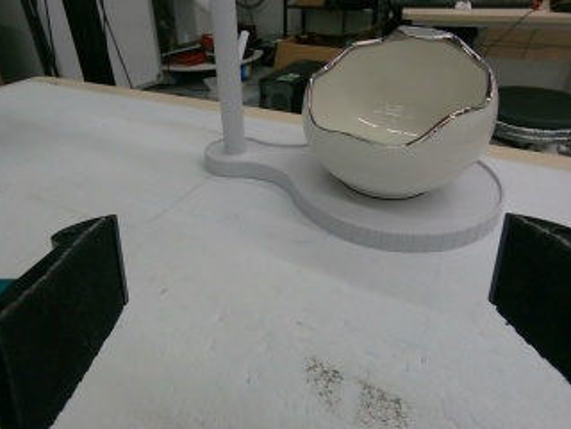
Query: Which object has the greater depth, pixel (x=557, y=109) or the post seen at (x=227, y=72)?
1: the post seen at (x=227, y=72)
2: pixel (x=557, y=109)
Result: 2
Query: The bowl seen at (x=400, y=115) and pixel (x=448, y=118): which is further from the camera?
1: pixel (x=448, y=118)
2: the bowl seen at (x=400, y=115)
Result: 2
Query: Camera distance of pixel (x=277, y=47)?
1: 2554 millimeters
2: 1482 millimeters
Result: 1
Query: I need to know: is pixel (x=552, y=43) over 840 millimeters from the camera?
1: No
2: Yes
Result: 2
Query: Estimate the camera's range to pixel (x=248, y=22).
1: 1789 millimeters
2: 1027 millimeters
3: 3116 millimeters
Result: 3
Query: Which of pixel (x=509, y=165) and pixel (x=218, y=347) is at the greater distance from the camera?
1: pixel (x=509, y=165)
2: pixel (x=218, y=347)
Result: 1
